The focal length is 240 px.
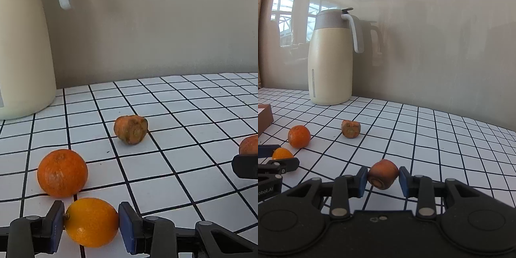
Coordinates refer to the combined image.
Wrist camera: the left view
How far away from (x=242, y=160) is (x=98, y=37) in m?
0.364

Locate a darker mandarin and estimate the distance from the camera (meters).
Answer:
(62, 173), 0.183 meters

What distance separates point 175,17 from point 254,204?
40.2 centimetres

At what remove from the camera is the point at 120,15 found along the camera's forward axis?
43.6 centimetres

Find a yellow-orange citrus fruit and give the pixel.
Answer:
[92, 228]

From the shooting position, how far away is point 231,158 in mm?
247

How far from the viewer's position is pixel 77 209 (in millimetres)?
134

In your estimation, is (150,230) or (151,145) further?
(151,145)

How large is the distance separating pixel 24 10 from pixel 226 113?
0.316 m

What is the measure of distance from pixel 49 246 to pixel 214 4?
548 mm

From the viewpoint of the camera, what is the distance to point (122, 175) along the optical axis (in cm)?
22.5

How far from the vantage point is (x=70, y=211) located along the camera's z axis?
5.31 inches

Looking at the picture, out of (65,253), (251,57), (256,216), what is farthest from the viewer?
(251,57)

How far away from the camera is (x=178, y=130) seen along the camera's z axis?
0.981ft

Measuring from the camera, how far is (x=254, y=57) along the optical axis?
0.551 m

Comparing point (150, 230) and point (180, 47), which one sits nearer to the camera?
point (150, 230)

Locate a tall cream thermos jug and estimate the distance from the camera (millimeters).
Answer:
(9, 47), 285 millimeters

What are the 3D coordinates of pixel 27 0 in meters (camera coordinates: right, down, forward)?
(-0.131, -0.181, 0.284)

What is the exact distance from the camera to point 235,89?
0.428 metres

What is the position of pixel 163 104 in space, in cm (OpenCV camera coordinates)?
(5.2, -3.7, 36.5)
